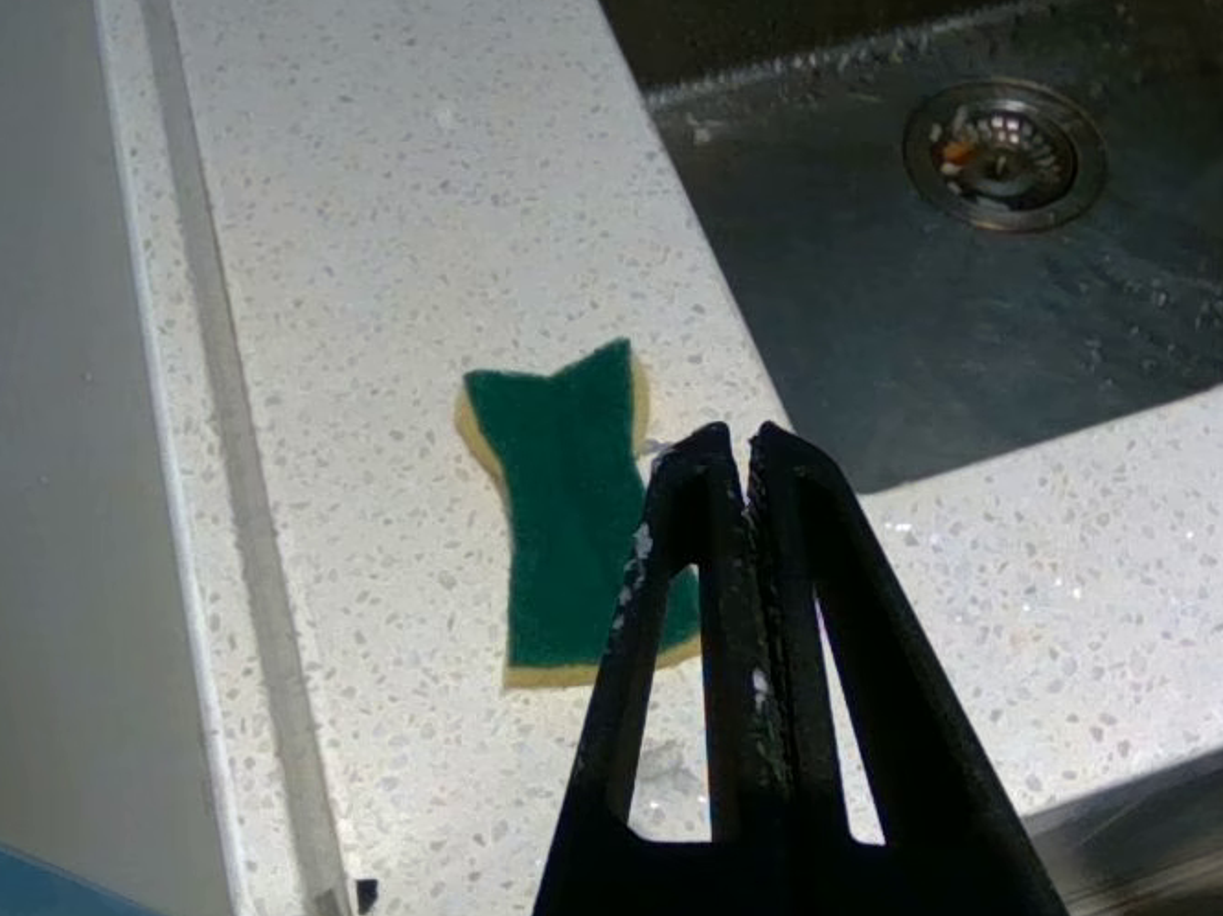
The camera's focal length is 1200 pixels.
(1) which way does the sponge need to move to get to the round drain? left or right?
Solution: right
(2) Is the round drain narrow enough for fingers limited to a 6.3 cm opening? Answer yes or no.
Solution: no
(3) When the sponge is moved over to the round drain, does it end up farther from the camera or closer to it?
Solution: farther
(4) To head to the round drain, should the sponge move down or up in the image?
Solution: up
